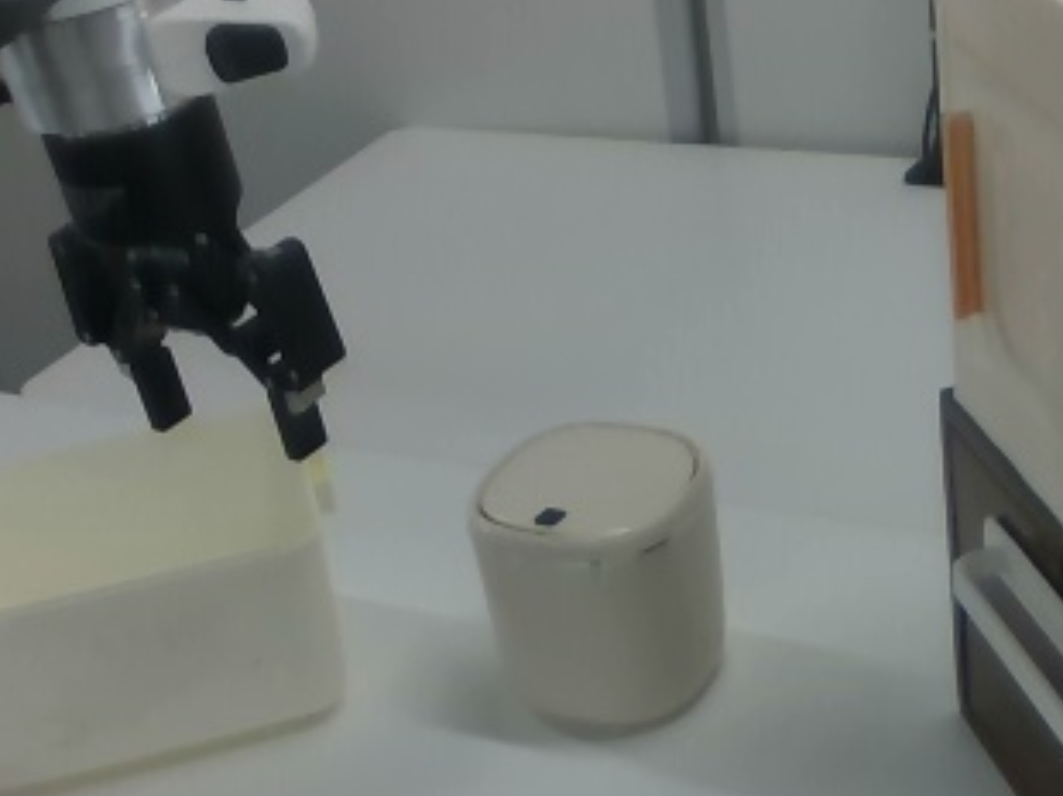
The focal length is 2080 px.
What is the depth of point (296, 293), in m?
0.91
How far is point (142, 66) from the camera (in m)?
0.85
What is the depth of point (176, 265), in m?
0.92
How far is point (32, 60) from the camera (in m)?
0.84
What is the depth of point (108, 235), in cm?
89.2
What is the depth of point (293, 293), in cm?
90.8
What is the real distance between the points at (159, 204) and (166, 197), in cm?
0.4
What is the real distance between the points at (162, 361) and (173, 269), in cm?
8.3
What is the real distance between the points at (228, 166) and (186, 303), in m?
0.06
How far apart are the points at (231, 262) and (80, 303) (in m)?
0.11
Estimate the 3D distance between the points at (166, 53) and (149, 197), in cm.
6.3
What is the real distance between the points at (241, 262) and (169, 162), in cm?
5.2
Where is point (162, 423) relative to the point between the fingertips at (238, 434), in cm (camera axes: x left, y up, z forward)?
4.0, 0.6, 1.8
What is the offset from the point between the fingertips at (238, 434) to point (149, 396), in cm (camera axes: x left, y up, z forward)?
4.4, 1.9, 0.7
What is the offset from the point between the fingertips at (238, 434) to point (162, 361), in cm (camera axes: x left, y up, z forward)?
3.8, 3.5, 1.1
